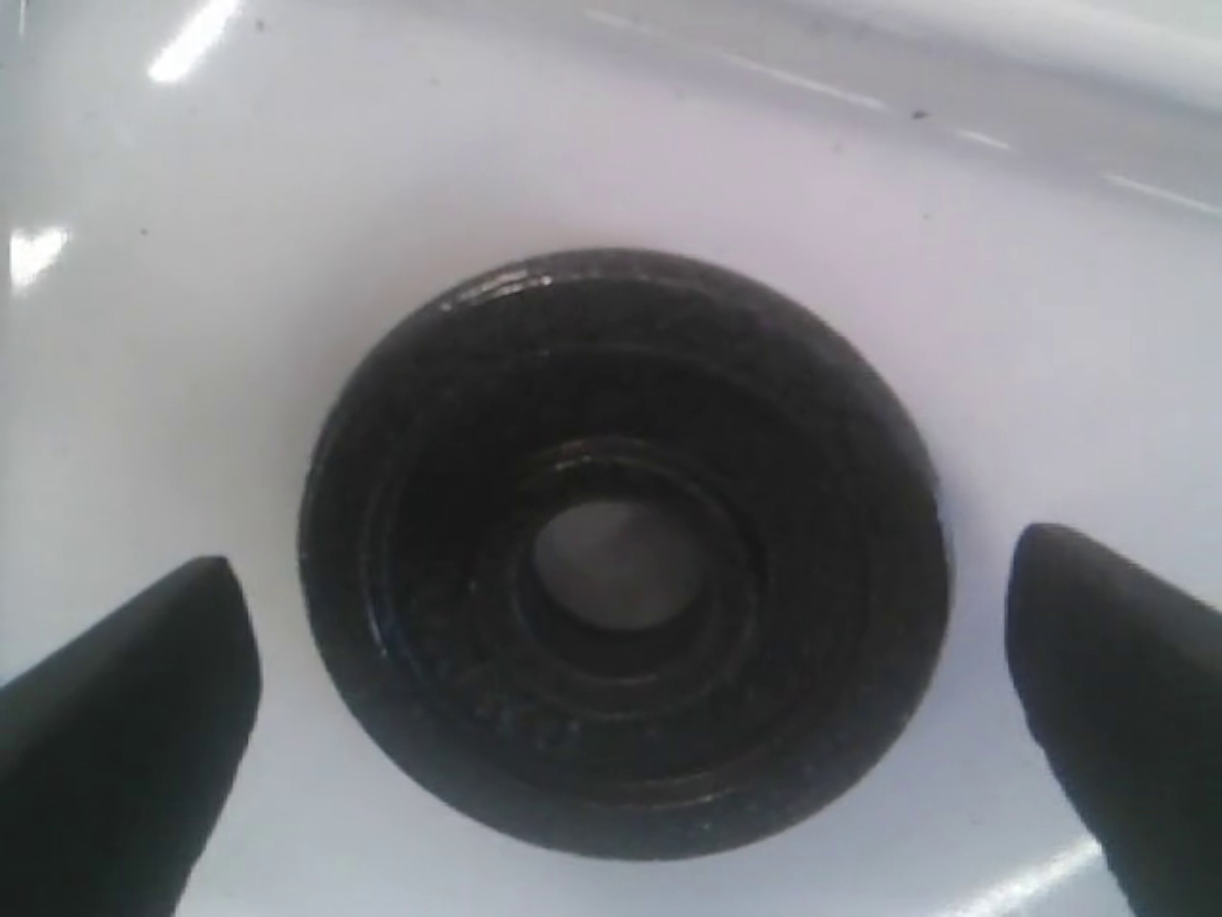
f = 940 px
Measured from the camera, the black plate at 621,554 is 13.8 cm away.
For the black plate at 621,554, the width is 8.8 cm.
